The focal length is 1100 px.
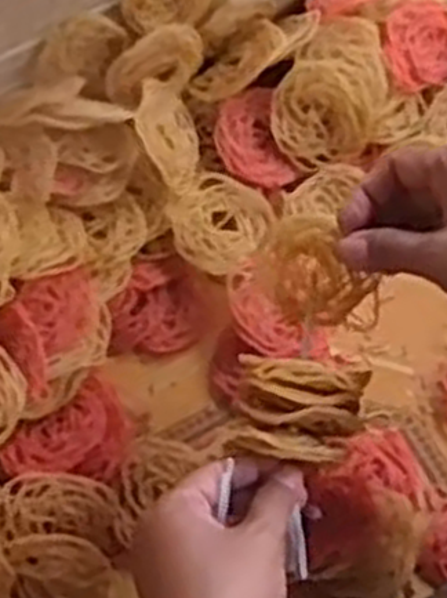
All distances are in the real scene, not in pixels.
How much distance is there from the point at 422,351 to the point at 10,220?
23.9 cm

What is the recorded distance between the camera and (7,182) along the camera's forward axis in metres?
0.61

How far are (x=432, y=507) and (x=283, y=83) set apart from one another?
0.26 metres

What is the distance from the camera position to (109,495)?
59.1 centimetres

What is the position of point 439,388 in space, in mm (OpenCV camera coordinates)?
(123, 51, 621)

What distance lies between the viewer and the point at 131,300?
648mm

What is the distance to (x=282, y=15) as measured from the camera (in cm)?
70.1

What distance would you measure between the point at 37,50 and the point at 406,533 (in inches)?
12.89

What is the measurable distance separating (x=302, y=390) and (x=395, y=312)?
15.4cm

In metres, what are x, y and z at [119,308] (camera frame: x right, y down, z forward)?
(-0.059, 0.007, 0.647)

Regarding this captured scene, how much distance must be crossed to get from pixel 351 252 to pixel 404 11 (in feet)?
0.78

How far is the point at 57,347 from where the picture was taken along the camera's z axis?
59.8 cm

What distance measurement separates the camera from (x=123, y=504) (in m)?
0.60

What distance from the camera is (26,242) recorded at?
0.61 meters

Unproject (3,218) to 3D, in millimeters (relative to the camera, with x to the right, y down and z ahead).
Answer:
(-113, -40, 598)

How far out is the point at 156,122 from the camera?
646 millimetres

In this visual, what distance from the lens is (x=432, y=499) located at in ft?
1.96
